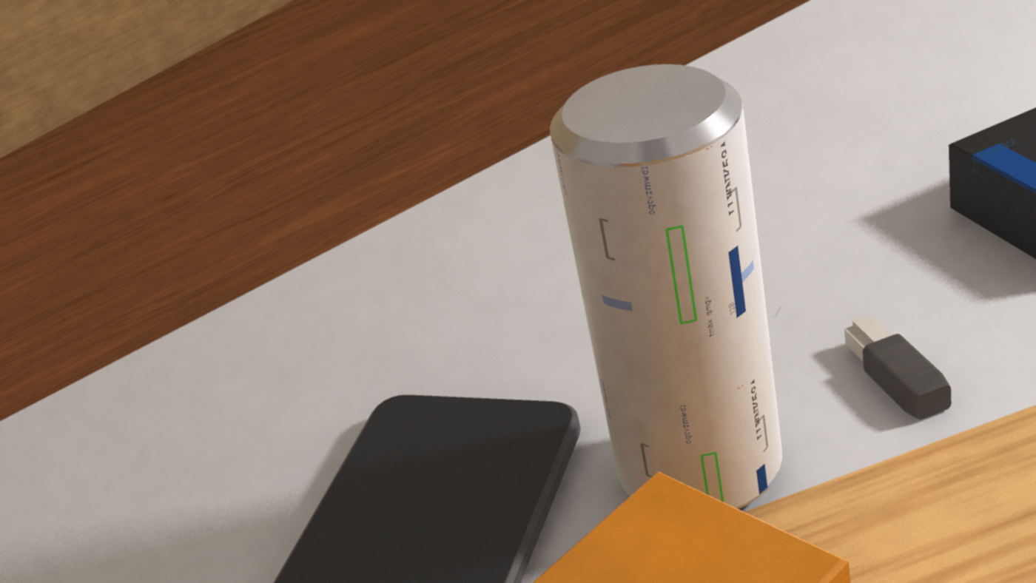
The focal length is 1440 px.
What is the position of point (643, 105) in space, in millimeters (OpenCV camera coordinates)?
(34, -51, 392)

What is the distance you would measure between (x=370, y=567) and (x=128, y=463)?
0.131 metres

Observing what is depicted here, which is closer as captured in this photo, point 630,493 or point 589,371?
point 630,493

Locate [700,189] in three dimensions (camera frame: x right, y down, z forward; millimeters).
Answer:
(48, -27, 382)

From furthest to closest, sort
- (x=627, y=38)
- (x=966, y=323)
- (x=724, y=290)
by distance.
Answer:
(x=627, y=38), (x=966, y=323), (x=724, y=290)

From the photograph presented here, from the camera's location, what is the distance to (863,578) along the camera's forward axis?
0.416 meters

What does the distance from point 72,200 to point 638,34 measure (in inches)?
42.67

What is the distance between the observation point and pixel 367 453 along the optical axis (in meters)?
0.493

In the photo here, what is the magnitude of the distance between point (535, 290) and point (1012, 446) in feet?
0.655

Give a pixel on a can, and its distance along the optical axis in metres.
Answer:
(672, 277), 0.394 metres

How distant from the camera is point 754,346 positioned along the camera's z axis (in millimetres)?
420

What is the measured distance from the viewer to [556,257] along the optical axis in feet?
1.946

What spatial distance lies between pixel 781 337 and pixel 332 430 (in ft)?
0.543

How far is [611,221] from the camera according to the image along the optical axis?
1.275 feet

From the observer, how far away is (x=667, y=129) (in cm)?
37.9

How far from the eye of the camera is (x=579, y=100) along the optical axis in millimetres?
402

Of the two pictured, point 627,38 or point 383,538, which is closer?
point 383,538

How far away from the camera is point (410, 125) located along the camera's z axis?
101.81 inches
